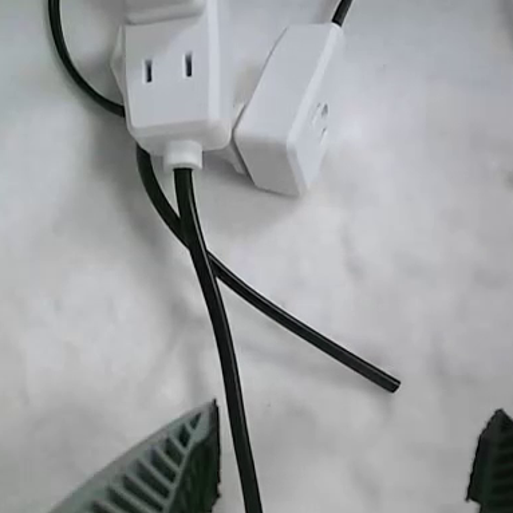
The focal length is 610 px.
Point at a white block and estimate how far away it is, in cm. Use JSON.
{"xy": [288, 102], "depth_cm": 16.9}
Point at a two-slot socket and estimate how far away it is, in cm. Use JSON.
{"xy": [177, 70], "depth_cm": 16.5}
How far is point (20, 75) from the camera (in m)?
0.206
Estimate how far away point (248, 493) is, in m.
0.159
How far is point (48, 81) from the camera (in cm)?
20.5
